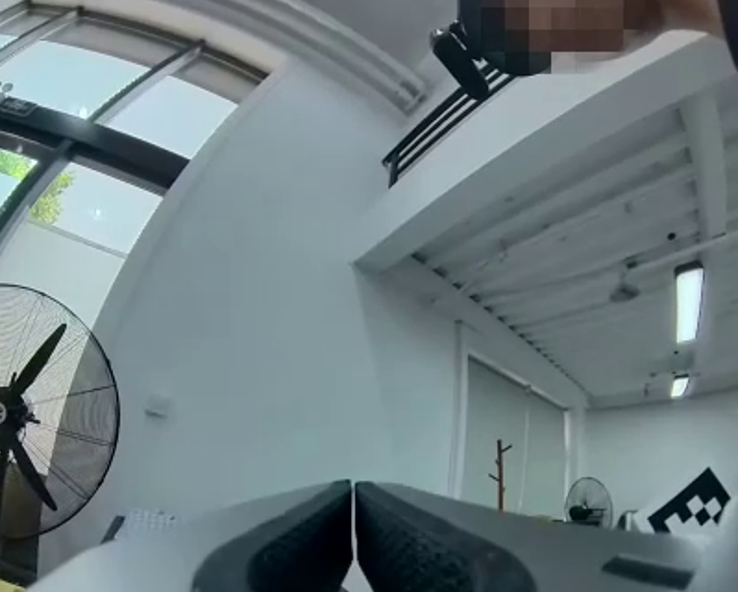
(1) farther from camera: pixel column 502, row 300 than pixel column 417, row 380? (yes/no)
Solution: Yes.
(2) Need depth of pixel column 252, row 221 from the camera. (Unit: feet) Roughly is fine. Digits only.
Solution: 6
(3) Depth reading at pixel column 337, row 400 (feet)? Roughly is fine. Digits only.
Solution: 5
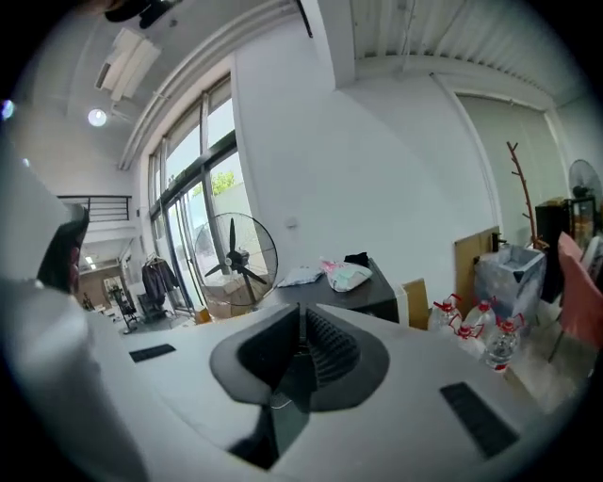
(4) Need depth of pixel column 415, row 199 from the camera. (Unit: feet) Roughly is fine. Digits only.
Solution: 4
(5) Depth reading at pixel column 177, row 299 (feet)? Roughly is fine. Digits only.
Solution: 10
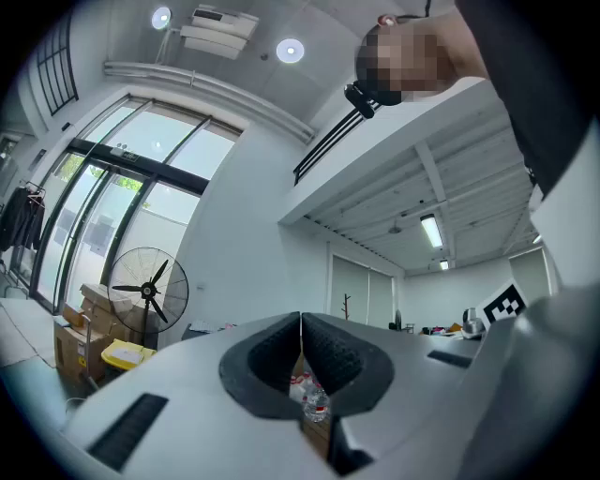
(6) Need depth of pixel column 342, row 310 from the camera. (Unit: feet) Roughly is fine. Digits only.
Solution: 10
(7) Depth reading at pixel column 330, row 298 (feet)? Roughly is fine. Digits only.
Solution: 9
